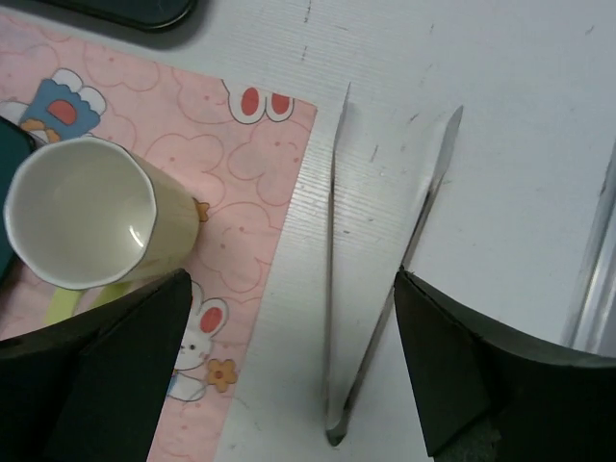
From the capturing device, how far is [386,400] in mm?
300

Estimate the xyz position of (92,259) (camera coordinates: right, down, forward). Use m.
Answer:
(-0.131, 0.014, 0.227)

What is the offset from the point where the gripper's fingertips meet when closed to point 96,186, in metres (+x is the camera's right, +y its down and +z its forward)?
(-0.125, -0.048, 0.083)

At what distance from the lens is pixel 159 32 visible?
305 millimetres

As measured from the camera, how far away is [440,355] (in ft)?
0.329

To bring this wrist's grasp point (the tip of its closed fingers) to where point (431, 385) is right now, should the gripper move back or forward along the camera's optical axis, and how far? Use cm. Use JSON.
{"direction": "back", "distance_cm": 4.2}

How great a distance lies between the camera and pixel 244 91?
12.39 inches

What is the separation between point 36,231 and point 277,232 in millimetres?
162

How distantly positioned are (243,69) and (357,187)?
13.8 centimetres

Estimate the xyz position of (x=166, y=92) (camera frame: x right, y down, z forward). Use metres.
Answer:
(-0.119, -0.121, 0.316)

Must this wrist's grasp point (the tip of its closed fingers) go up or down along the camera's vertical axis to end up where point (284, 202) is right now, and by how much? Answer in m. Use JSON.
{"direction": "up", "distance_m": 0.044}

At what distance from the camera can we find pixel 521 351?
0.072 metres

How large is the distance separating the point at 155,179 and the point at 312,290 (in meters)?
0.150

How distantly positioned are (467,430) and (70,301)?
8.35 inches

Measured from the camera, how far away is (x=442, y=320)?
0.099m

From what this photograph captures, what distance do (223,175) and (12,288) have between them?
199 millimetres

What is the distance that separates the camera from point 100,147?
20.3cm

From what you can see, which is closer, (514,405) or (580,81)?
(514,405)

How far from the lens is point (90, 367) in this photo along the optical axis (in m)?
0.081

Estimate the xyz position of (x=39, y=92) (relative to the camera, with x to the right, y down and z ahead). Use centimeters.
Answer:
(-22.9, -12.3, 31.8)

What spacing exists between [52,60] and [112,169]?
179 mm

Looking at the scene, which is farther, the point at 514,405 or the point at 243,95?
the point at 243,95

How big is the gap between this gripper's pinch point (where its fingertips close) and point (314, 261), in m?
0.158

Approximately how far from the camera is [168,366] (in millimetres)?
128

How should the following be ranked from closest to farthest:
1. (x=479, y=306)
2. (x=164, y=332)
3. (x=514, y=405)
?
(x=514, y=405) < (x=164, y=332) < (x=479, y=306)

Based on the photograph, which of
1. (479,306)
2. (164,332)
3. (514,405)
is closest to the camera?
(514,405)

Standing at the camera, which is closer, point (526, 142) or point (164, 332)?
point (164, 332)
